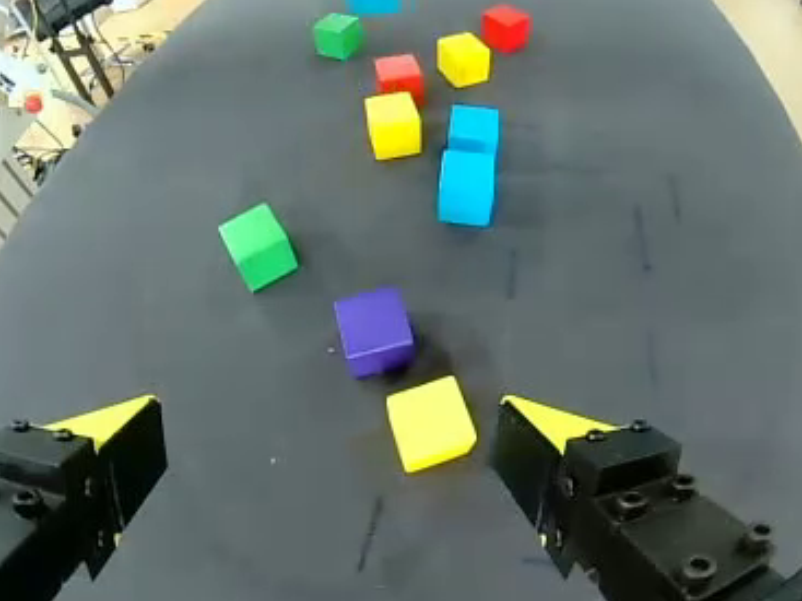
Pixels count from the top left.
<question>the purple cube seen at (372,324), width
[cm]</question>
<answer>roughly 3.0 cm</answer>
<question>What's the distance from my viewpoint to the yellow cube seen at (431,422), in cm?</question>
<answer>Roughly 17.1 cm from the viewpoint.</answer>
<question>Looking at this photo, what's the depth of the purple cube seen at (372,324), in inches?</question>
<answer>I'd estimate 7.9 in.</answer>
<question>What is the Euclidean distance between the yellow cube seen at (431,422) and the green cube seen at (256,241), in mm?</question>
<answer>My estimate is 126 mm.</answer>
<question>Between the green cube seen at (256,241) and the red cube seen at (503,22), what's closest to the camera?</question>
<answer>The green cube is nearer the lens.</answer>
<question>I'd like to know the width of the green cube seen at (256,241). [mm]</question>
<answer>About 29 mm, judging by the image.</answer>
